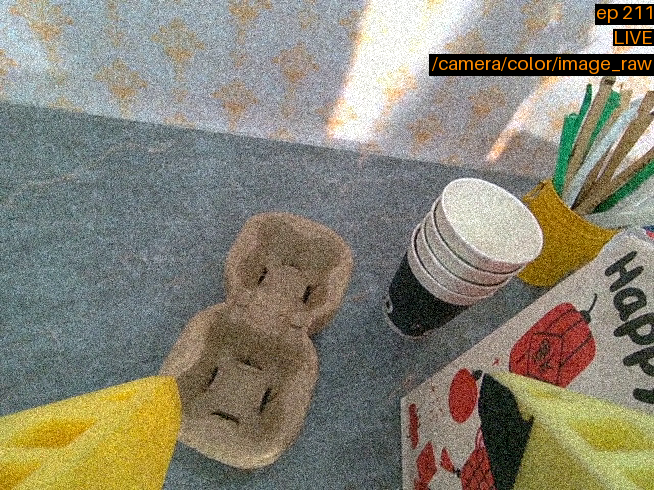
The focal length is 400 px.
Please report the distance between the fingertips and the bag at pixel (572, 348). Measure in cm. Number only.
15.2

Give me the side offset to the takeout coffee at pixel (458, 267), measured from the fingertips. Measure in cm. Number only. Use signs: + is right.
10.0

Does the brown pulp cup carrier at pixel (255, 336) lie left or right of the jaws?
left

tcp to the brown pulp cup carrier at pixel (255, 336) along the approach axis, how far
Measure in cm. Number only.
18.4

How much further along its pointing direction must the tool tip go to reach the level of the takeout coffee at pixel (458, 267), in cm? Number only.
20.2

